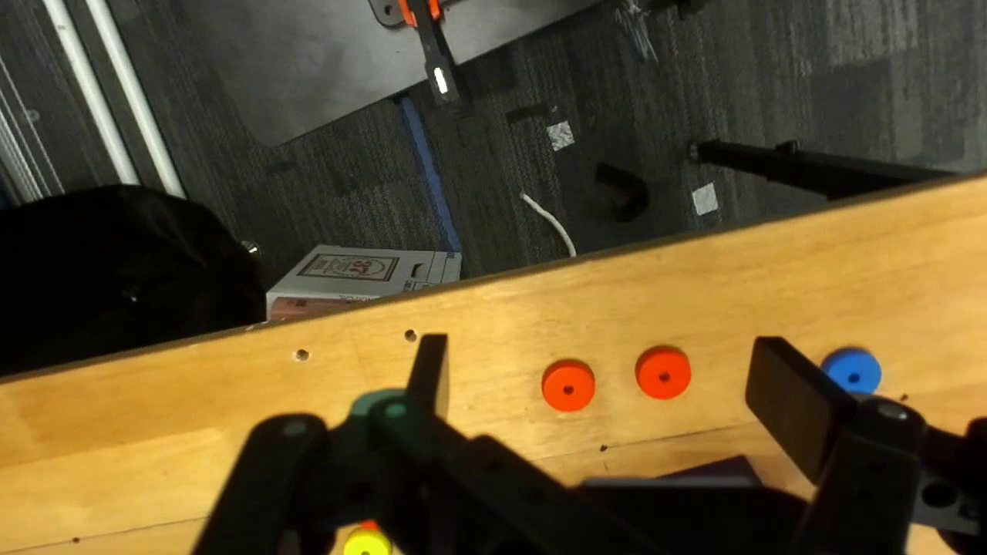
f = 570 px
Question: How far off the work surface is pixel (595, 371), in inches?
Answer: 0.0 inches.

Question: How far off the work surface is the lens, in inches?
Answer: 14.4 inches.

